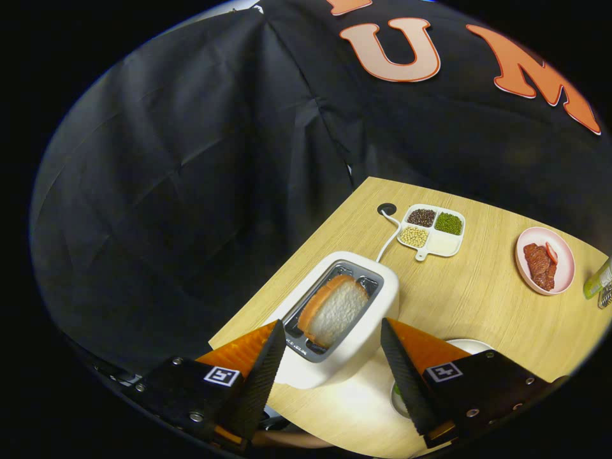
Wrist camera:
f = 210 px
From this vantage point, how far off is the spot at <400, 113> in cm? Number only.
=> 57
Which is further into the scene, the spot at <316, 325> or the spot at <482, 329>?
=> spot at <482, 329>
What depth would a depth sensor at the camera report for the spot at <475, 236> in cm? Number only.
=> 37
